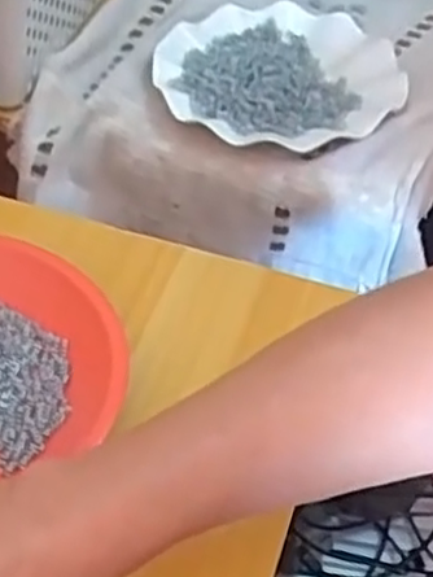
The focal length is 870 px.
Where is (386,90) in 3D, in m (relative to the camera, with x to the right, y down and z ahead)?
(0.122, -0.142, 0.678)

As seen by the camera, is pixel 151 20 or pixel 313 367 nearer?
pixel 313 367

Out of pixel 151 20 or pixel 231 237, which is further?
pixel 151 20

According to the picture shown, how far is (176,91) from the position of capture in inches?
26.58

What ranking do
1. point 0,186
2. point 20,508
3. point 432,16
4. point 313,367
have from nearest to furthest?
point 20,508
point 313,367
point 0,186
point 432,16

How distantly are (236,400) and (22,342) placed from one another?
6.85 inches

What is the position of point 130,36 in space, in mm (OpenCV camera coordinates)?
(-73, -208, 754)

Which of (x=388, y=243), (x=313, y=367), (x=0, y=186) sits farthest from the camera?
(x=0, y=186)

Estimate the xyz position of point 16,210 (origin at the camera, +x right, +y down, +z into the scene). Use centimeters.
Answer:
(-12.7, -5.0, 55.3)

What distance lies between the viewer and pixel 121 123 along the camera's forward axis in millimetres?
657

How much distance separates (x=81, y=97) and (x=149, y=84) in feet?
0.175

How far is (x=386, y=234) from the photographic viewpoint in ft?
2.055

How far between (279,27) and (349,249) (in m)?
0.211

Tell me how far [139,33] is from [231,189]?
0.645ft

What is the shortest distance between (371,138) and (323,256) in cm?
8.8

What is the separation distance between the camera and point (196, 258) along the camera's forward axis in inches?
21.10

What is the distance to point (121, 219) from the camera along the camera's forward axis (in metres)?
0.688

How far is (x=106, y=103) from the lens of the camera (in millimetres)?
669

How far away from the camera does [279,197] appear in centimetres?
63.9

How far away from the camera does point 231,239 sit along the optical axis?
676mm

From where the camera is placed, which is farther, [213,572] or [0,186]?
[0,186]

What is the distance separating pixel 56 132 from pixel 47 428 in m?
0.294

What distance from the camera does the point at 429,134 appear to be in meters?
0.670
